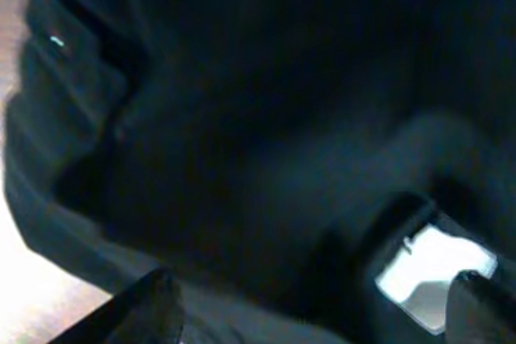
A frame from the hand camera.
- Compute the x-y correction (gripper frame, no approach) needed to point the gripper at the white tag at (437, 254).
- 3.8 cm right, 2.1 cm down.
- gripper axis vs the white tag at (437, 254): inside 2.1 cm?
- No.
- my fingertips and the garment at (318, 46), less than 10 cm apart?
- Yes.
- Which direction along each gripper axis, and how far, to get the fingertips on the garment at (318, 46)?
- 0.1 cm right, 4.1 cm up, 4.8 cm forward.
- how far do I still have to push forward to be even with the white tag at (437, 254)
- 3.8 cm forward.
